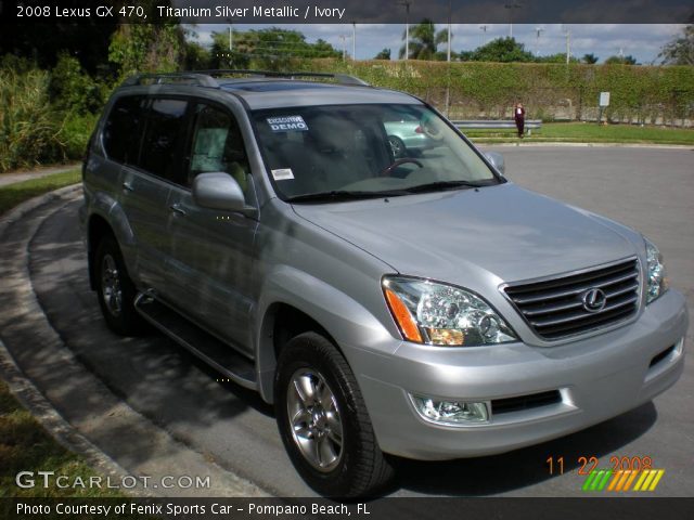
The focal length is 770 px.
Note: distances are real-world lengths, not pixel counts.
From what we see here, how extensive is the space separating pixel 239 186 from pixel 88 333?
2888 millimetres

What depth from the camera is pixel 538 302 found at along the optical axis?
3.48 m

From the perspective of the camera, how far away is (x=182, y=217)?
5023mm

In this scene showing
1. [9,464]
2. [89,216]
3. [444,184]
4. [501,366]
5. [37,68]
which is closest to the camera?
[501,366]

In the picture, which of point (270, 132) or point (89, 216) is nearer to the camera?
point (270, 132)

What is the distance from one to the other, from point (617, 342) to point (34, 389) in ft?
12.0

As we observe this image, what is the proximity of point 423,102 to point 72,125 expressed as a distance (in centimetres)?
1698

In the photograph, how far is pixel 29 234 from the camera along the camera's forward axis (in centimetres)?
1055

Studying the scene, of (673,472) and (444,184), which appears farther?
(444,184)

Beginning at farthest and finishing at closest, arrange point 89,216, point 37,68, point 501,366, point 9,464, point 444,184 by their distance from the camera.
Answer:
1. point 37,68
2. point 89,216
3. point 444,184
4. point 9,464
5. point 501,366

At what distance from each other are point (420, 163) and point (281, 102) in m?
0.96

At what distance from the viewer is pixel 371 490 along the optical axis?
12.0 feet

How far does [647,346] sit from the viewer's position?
3.74 metres

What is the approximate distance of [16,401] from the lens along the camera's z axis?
477 cm

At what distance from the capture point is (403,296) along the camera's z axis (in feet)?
11.2

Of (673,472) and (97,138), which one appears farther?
(97,138)

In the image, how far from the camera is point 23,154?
692 inches

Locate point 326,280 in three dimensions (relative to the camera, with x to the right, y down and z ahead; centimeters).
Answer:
(-10, 10, 370)

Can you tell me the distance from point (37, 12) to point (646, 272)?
2734 centimetres

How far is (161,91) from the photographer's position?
229 inches

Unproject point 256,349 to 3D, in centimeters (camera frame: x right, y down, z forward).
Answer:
(-49, 49, 422)

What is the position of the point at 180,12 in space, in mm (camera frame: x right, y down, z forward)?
(-5061, -7534, 23500)

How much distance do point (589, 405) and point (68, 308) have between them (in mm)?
5260
